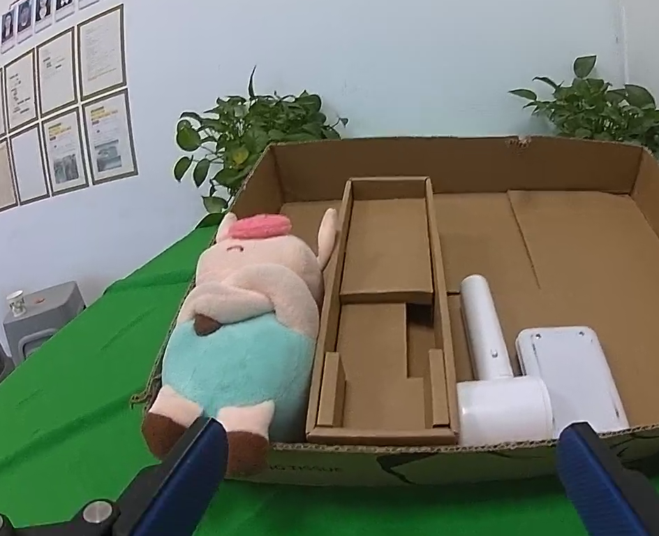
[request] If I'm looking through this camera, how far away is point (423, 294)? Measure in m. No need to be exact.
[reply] 0.31 m, roughly.
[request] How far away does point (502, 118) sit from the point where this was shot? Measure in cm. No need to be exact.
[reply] Its depth is about 115 cm.
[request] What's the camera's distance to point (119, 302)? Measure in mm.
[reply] Close to 603 mm.
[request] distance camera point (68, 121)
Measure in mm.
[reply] Approximately 1444 mm.
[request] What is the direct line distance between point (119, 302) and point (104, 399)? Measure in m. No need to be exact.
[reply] They're about 0.27 m apart.
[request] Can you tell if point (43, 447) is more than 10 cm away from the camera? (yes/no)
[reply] yes
